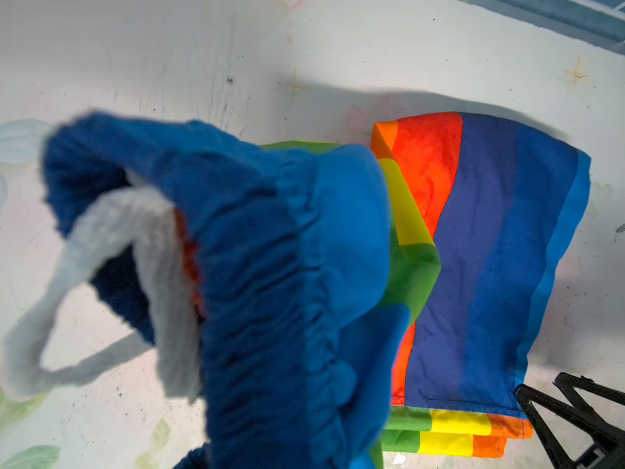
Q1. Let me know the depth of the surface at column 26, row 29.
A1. I'd say 0.211m.

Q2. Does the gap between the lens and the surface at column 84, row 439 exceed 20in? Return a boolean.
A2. False

